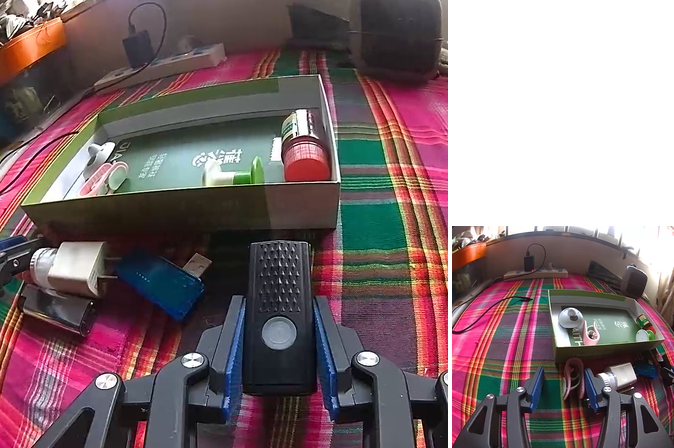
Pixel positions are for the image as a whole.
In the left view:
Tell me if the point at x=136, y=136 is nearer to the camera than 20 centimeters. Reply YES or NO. NO.
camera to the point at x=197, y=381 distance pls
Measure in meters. Around 0.075 meters.
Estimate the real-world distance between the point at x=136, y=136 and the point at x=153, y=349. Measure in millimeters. Around 233 millimeters.
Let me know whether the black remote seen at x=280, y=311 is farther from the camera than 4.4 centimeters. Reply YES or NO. YES.
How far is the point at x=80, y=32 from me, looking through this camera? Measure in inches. Around 20.3 inches.
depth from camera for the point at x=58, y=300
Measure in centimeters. Around 16.0 centimeters.
